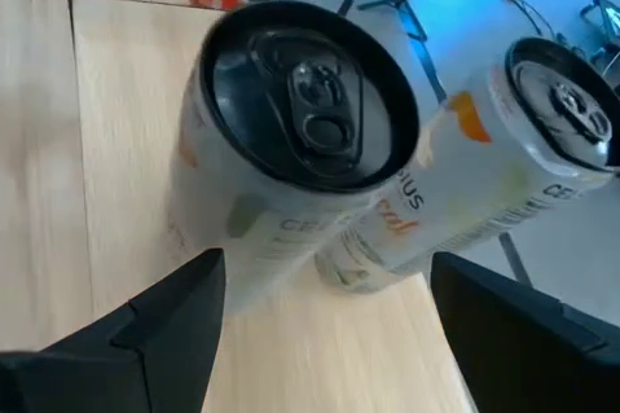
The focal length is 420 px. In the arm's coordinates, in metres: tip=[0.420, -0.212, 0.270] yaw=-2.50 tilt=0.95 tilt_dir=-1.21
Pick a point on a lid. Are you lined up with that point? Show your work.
Lid: at (308, 95)
Where the gripper would land if it went straight down: (228, 349)
Offset right in the image: about -0.020 m (measured in the arm's xy plane; from this camera angle, the point appears right of the landing spot)
Offset up in the image: about 0.029 m
Image right, in the arm's axes = (cos(yaw), sin(yaw)) = (cos(-2.50), sin(-2.50)) = (-0.801, -0.598)
Image up, in the arm's axes = (-sin(yaw), cos(yaw)) = (0.598, -0.801)
Move = offset right * image right + offset up * image up = -0.020 * (-0.801, -0.598) + 0.029 * (0.598, -0.801) = (0.033, -0.011) m
Target = tip + move = (0.420, -0.212) + (0.033, -0.011) = (0.453, -0.223) m
Length of the move = sqrt(0.033^2 + (-0.011)^2) = 0.035 m
Lined up (within 0.02 m)? 0.035 >= 0.02, so no
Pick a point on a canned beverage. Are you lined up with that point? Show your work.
Canned beverage: at (530, 136)
Where the gripper would land if it went straight down: (228, 349)
Offset right in the image: about 0.054 m
Offset up in the image: about 0.040 m
Image right, in the arm's axes = (cos(yaw), sin(yaw)) = (cos(-2.50), sin(-2.50)) = (-0.801, -0.598)
Image up, in the arm's axes = (-sin(yaw), cos(yaw)) = (0.598, -0.801)
Move = offset right * image right + offset up * image up = 0.054 * (-0.801, -0.598) + 0.040 * (0.598, -0.801) = (-0.019, -0.064) m
Target = tip + move = (0.420, -0.212) + (-0.019, -0.064) = (0.401, -0.276) m
Length of the move = sqrt((-0.019)^2 + (-0.064)^2) = 0.067 m
Lined up (within 0.02 m)? 0.067 >= 0.02, so no
